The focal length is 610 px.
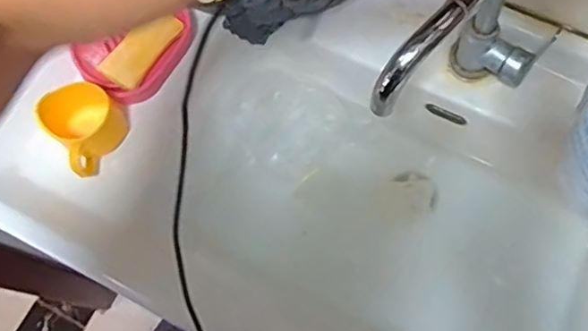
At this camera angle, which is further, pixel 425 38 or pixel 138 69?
pixel 138 69

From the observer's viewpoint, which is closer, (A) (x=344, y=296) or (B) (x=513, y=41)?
(B) (x=513, y=41)

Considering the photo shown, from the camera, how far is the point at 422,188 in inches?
32.77

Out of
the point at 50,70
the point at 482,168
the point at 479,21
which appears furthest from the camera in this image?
the point at 482,168

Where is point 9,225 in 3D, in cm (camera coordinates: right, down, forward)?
(-34.8, 7.1, 79.2)

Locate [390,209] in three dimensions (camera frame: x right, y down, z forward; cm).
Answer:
(13.4, 6.0, 84.1)

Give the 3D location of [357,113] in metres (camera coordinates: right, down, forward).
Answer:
(0.088, -0.073, 0.832)

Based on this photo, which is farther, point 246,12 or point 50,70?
point 246,12

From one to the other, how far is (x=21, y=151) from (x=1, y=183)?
0.045m

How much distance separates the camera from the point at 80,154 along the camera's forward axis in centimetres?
73.1

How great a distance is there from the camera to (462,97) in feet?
2.465

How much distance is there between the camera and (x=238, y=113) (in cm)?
83.1

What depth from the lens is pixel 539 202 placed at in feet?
2.682

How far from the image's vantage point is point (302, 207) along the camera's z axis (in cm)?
84.2

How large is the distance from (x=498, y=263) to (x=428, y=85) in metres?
0.278

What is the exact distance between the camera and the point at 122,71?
77.6 cm

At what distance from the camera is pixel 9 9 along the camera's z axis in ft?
0.764

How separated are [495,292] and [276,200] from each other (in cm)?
32.4

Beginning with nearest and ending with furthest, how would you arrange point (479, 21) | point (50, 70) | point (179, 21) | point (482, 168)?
point (479, 21) → point (50, 70) → point (179, 21) → point (482, 168)

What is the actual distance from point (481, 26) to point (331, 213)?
0.334 m

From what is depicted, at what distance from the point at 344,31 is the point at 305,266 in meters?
0.321

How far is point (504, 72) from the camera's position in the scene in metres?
0.667

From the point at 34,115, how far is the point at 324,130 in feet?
1.175
